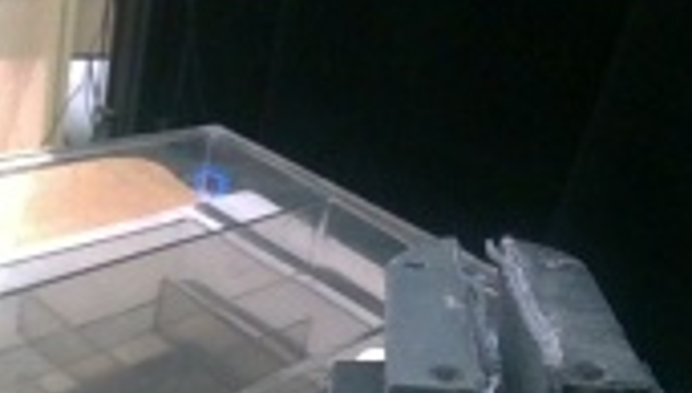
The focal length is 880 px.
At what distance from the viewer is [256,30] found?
1427mm

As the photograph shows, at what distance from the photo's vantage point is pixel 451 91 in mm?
1218

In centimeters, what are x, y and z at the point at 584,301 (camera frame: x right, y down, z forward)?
(2.6, 1.1, 9.3)

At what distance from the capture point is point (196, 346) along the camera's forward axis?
0.711 feet

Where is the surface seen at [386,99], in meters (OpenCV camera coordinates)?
(0.060, -0.136, 1.290)

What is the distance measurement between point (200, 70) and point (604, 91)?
0.713 meters

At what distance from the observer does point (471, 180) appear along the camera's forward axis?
48.03 inches

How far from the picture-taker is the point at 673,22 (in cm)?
101.5

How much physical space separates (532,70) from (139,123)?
74.2 centimetres

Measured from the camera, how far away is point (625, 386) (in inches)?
3.00

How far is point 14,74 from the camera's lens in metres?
1.776

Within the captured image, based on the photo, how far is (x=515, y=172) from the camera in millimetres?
1173

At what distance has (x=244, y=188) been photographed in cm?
30.4

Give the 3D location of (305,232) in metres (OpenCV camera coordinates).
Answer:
(-0.013, 0.012, 0.285)
